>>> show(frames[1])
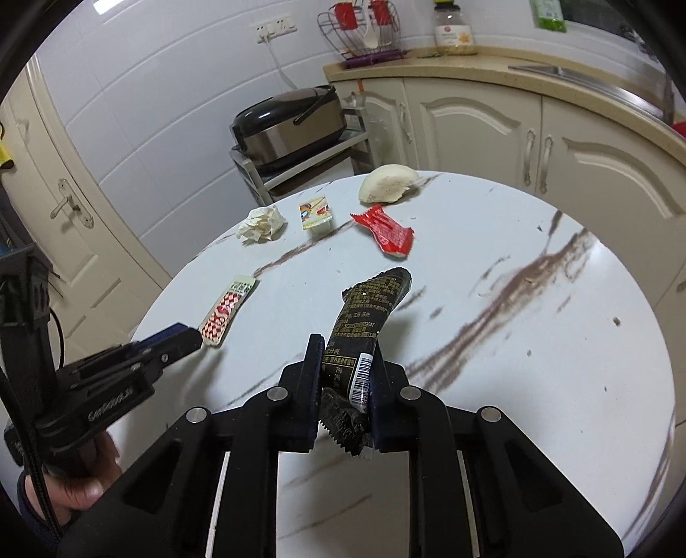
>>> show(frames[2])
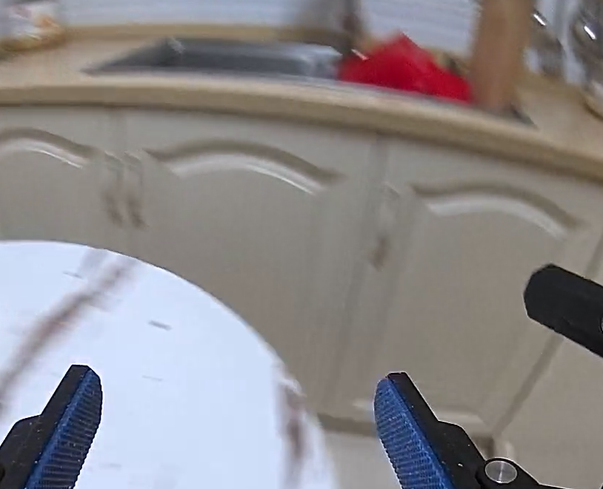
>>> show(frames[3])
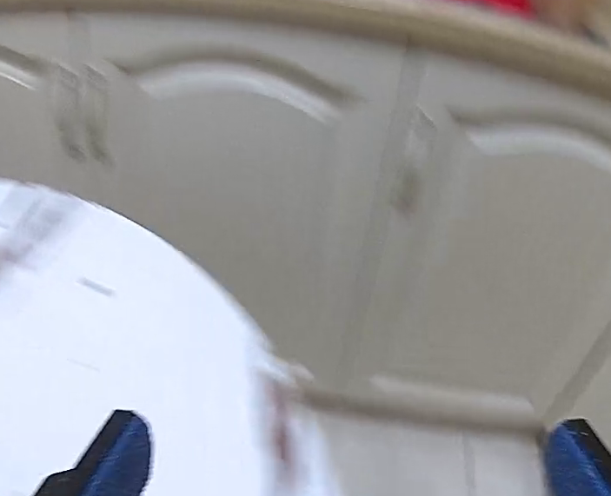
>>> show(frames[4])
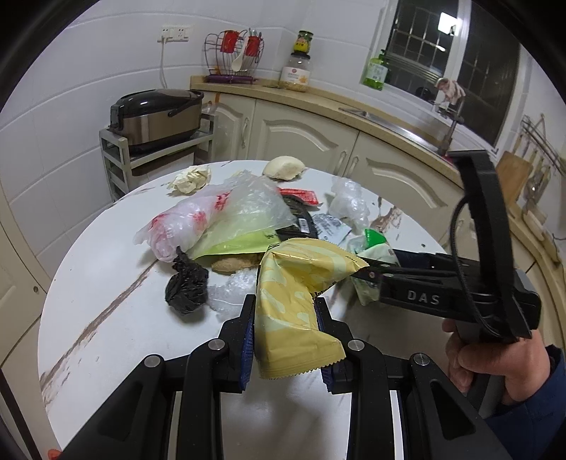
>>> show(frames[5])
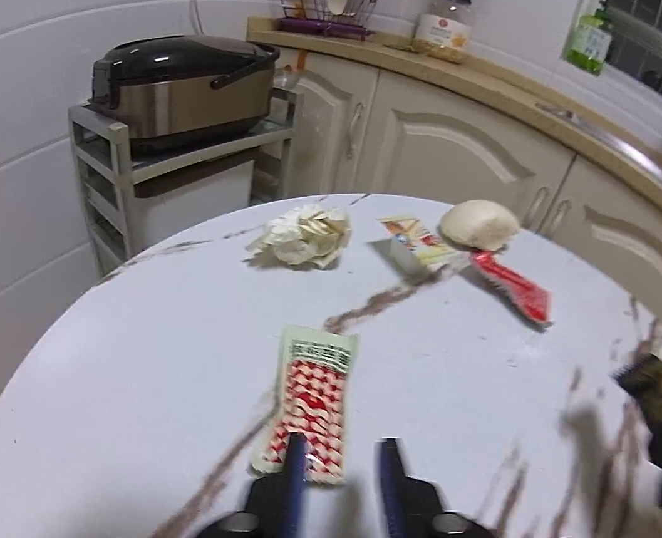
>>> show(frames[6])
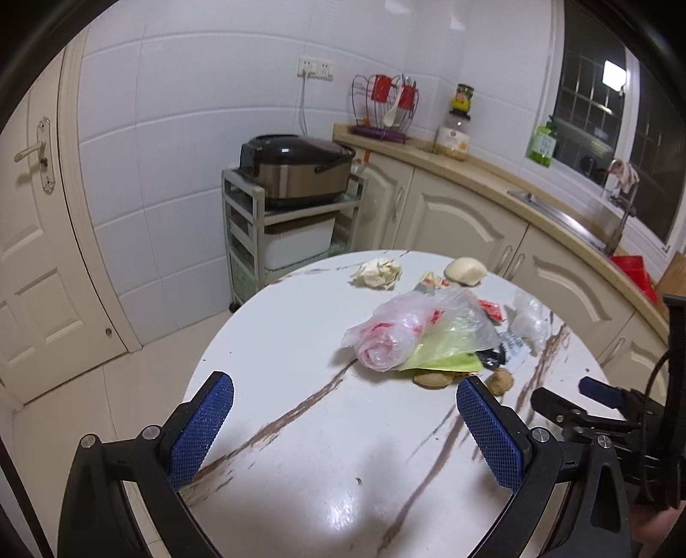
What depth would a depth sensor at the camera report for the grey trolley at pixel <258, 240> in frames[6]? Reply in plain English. In camera coordinates, the grey trolley at pixel <258, 240> in frames[6] has a depth of 836 millimetres.
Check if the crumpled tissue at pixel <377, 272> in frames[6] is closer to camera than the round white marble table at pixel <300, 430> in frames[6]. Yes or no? No.
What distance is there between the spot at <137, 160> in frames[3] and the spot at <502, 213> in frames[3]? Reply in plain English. The distance separating the spot at <137, 160> in frames[3] and the spot at <502, 213> in frames[3] is roughly 494 millimetres.
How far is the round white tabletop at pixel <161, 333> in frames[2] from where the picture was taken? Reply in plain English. The round white tabletop at pixel <161, 333> in frames[2] appears at a camera distance of 332 millimetres.
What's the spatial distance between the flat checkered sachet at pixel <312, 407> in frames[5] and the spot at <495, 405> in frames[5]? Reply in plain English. Taking depth into account, the flat checkered sachet at pixel <312, 407> in frames[5] and the spot at <495, 405> in frames[5] are 99 millimetres apart.
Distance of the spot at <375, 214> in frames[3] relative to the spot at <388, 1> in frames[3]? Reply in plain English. A string stretched from the spot at <388, 1> in frames[3] to the spot at <375, 214> in frames[3] would measure 284 millimetres.
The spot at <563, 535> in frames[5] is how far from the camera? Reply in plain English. The estimated depth of the spot at <563, 535> in frames[5] from the camera is 132 millimetres.
